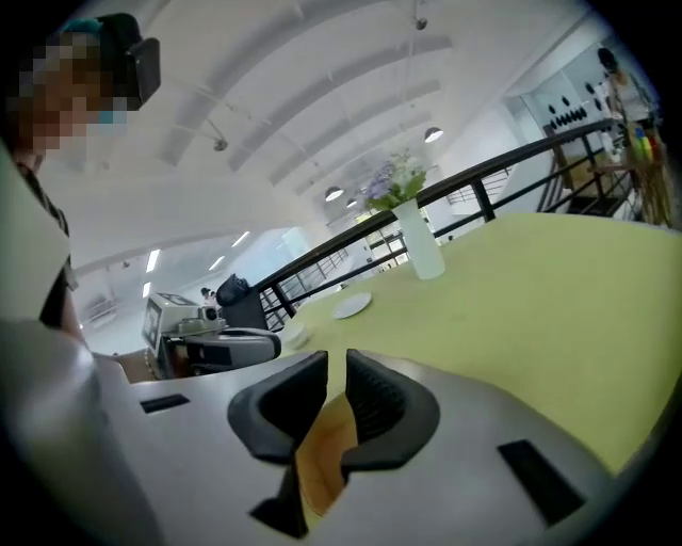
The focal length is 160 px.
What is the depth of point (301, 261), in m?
0.960
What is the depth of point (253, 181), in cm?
361.3
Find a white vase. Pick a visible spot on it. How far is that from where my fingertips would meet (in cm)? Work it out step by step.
Where the fingertips would meet: at (328, 343), depth ≈ 10.7 cm
White vase: at (422, 247), depth ≈ 43.4 cm
Ahead = object depth - fingertip depth = 43.4 - 10.7 = 32.7 cm
Right of the fingertips ≈ 25.0 cm
Down from the fingertips ≈ -11.2 cm
Distance = sqrt(ahead^2 + right^2 + down^2) = sqrt(32.7^2 + 25.0^2 + (-11.2)^2) = 42.7 cm
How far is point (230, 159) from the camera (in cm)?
259.4
